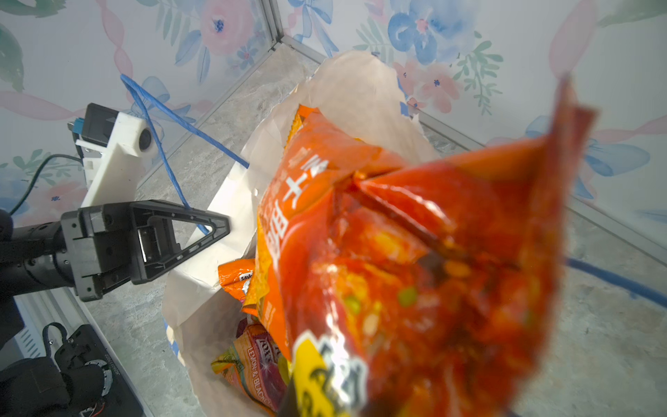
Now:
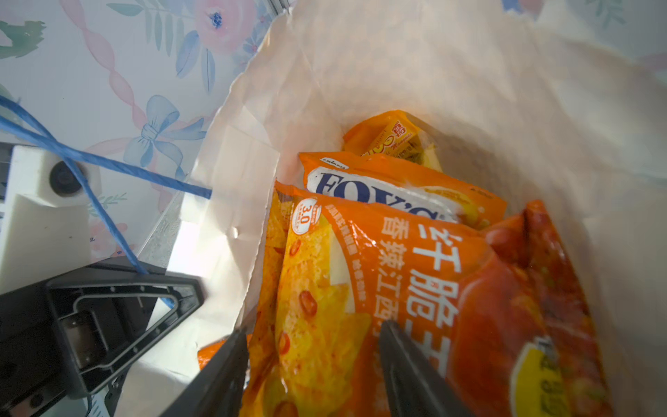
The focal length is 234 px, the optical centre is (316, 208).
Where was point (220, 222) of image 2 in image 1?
[249, 184]
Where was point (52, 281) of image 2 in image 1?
[133, 203]
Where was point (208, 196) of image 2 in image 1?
[247, 167]
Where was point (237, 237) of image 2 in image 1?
[256, 195]
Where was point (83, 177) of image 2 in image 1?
[153, 140]
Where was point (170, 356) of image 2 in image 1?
[196, 268]
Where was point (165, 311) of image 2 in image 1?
[202, 235]
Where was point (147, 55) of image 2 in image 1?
[153, 41]
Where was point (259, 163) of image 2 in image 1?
[274, 154]
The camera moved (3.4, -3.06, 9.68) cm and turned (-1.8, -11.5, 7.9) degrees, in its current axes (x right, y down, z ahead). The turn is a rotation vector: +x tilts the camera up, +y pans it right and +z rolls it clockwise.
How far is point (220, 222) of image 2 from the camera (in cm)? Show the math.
Same point in image 1: (249, 184)
Lens distortion: small
With the camera's turn undone = (249, 184) rotated by (1.8, 11.5, -7.9) degrees = (294, 184)
Disparity in x = 294 − 220 = 74 px
Pixels from centre = 294 − 316 = -22 px
Depth = (focal length × move right − pixels from centre × move ahead) / disparity = (234 × 3.4 − (-22) × 9.68) / 74 = (795.6 − (-212.96)) / 74 = 1008.56 / 74 = 13.6 cm
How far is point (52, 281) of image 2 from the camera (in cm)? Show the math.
Same point in image 1: (133, 203)
Lens distortion: small
With the camera's turn undone = (133, 203) rotated by (1.8, 11.5, -7.9) degrees = (200, 216)
Disparity in x = 200 − 52 = 148 px
Pixels from centre = 200 − 316 = -116 px
Depth = (focal length × move right − pixels from centre × move ahead) / disparity = (234 × 3.4 − (-116) × 9.68) / 148 = (795.6 − (-1122.88)) / 148 = 1918.48 / 148 = 13.0 cm
